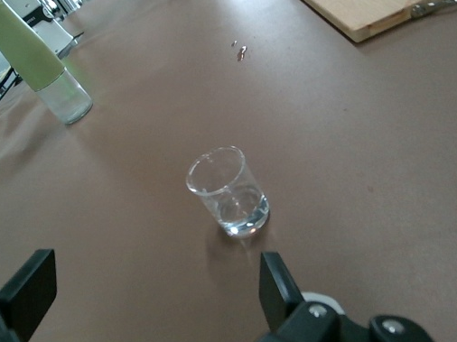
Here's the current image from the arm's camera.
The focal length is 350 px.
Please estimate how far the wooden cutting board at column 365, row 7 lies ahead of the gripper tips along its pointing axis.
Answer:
About 260 millimeters, forward only.
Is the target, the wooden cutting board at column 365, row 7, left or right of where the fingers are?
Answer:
Right, that's it.
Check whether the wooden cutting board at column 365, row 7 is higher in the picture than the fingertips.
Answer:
Yes.
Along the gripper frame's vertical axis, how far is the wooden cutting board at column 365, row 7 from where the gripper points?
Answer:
Move the gripper 175 millimeters up.
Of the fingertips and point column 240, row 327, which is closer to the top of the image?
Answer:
The fingertips are closer to the top edge than point column 240, row 327.
